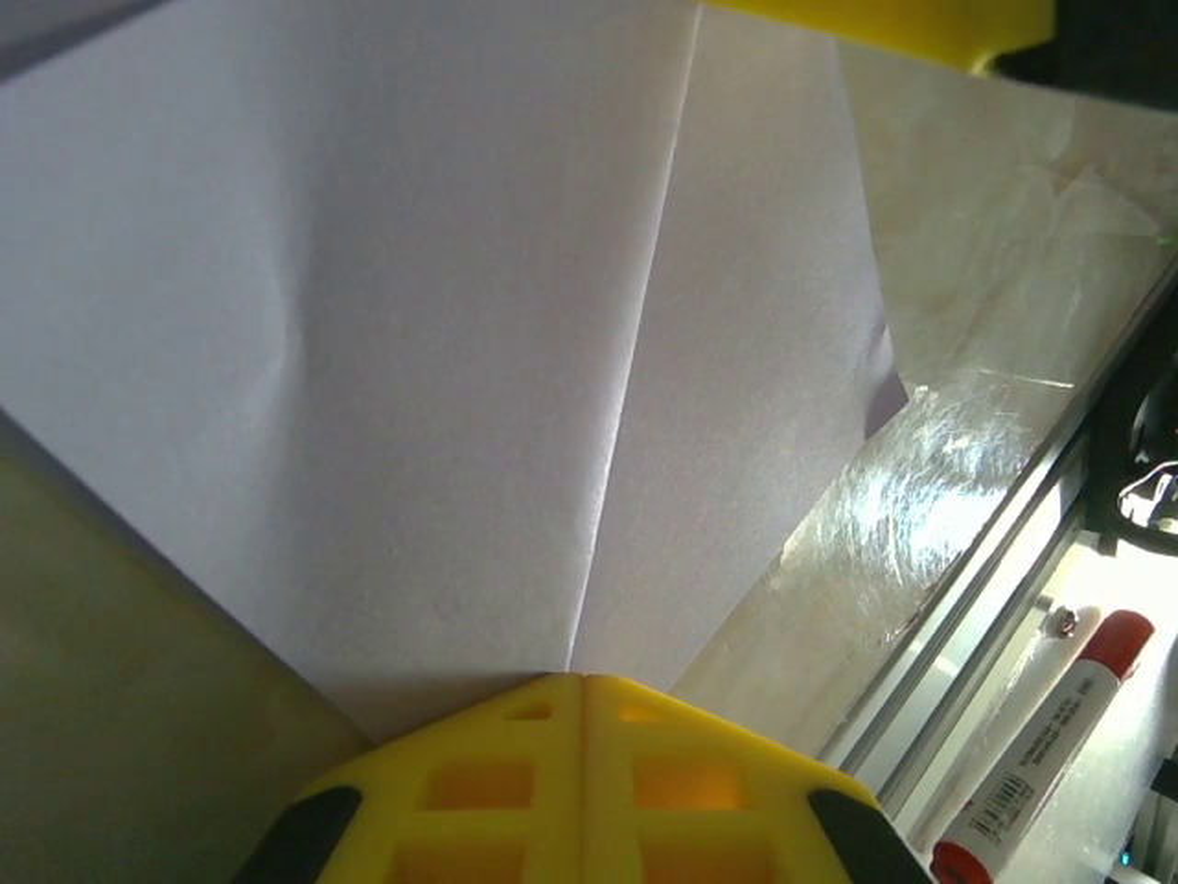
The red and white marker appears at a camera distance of 20.6 centimetres.
